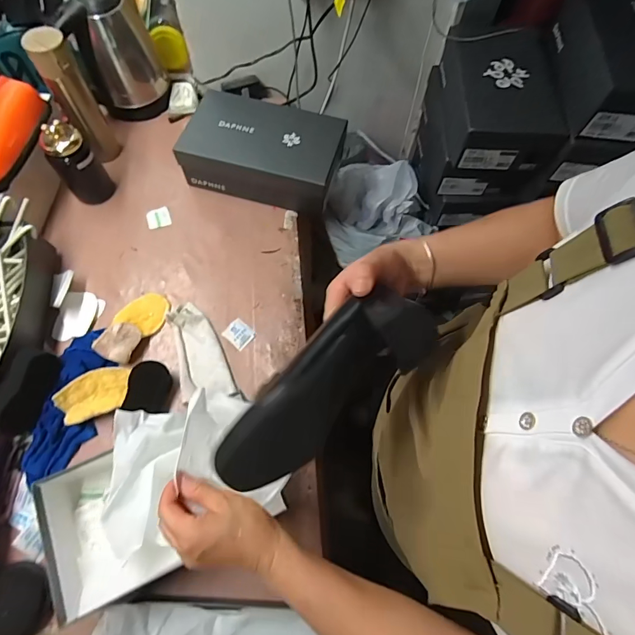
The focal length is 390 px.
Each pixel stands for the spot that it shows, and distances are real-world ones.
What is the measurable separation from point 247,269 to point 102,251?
0.935 ft

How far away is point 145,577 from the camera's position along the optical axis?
51.0 centimetres

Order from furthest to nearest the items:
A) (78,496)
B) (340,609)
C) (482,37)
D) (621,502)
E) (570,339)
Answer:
(482,37)
(78,496)
(340,609)
(570,339)
(621,502)

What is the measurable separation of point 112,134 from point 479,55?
775 mm

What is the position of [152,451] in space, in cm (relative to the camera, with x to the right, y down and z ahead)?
(-22.0, 17.9, 52.6)

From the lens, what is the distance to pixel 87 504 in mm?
583

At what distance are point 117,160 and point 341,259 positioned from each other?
541 mm

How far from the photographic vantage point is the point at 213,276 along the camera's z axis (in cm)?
75.3

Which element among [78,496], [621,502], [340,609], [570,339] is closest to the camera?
[621,502]

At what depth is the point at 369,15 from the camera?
76.9 centimetres

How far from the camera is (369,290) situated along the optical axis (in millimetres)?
355

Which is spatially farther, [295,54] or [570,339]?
[295,54]

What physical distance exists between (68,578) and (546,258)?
2.181 feet

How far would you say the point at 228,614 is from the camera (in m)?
0.523

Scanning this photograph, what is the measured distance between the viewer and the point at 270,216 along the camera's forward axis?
0.811m

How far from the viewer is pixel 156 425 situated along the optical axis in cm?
53.9

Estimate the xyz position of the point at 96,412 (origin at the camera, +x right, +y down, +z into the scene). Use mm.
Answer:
(-347, 149, 617)

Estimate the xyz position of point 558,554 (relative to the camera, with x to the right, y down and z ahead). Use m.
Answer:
(0.131, 0.129, 0.214)

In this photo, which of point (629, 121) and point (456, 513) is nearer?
point (456, 513)

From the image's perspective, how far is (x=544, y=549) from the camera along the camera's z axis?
0.221 meters

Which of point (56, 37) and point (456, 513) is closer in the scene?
point (456, 513)

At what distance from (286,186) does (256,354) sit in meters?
0.330

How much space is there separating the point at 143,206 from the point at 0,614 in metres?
0.681
